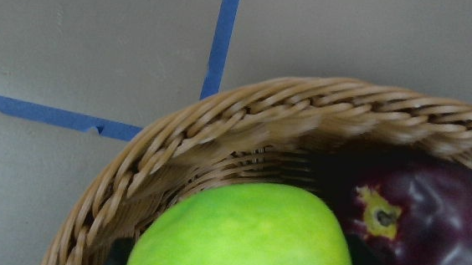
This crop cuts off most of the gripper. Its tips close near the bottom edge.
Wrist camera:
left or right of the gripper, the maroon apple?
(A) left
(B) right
(B) right

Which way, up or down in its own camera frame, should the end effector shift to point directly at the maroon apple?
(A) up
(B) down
(A) up

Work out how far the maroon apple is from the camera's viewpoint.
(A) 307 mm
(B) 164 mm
(B) 164 mm

